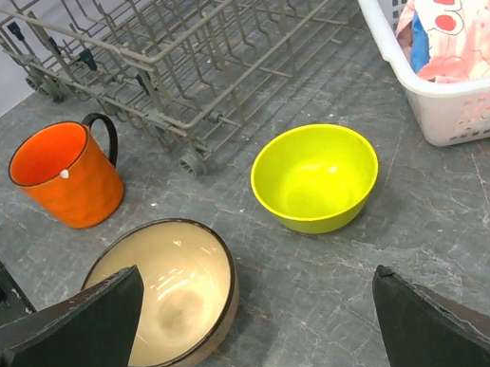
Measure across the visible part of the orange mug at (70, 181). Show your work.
Physical size ≈ 11.3 cm
Edge pixels: (54, 124), (83, 227)
Size in pixels = sqrt((83 - 54)^2 + (227 - 124)^2) = 107 px
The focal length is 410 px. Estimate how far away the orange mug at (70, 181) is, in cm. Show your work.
Distance from the camera = focal length * physical size / size in pixels = 410 * 11.3 / 107 = 43.3 cm
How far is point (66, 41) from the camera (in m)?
0.674
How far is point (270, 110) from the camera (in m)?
0.501
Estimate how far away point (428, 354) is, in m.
0.101
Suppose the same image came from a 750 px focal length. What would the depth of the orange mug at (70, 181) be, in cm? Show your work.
Distance from the camera = focal length * physical size / size in pixels = 750 * 11.3 / 107 = 79.2 cm
